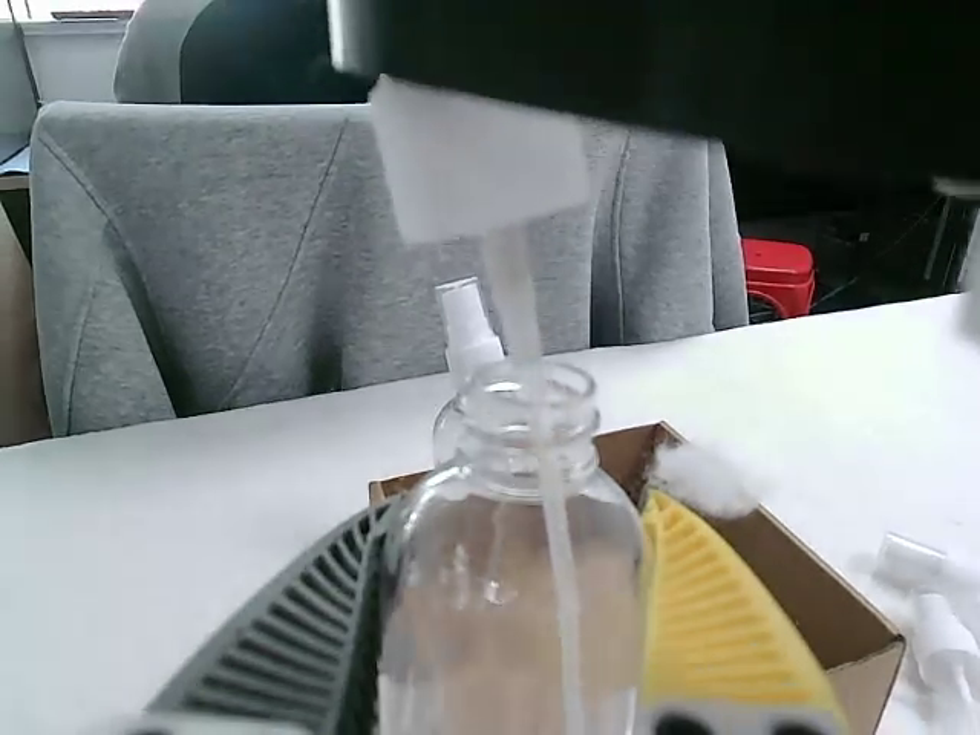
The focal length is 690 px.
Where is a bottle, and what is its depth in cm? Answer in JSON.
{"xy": [470, 646], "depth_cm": 10.4}
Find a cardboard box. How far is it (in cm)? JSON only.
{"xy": [859, 646], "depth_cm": 23.7}
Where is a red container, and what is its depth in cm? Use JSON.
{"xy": [781, 279], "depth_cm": 148.2}
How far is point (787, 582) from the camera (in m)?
0.269
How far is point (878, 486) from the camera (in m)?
0.389
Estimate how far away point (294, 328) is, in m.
0.484
